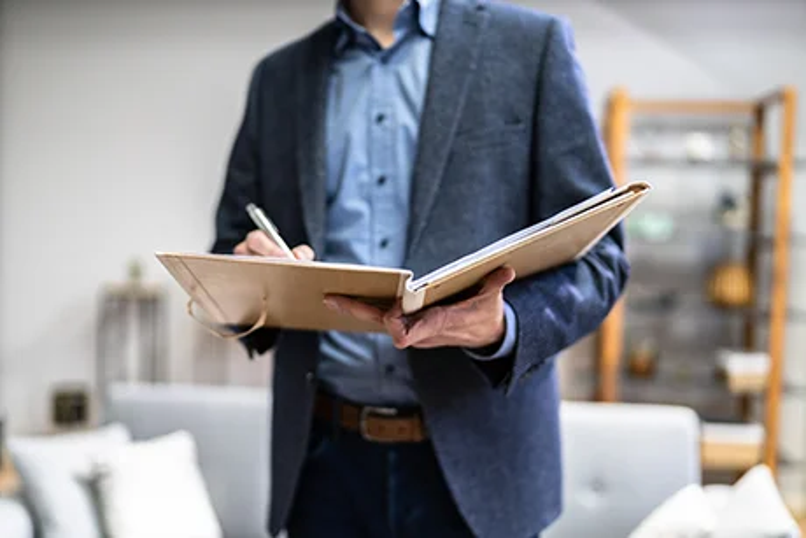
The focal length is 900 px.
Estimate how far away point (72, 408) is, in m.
4.08
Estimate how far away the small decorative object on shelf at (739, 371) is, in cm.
385.0
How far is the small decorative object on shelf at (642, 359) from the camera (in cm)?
405.1
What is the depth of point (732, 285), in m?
3.98
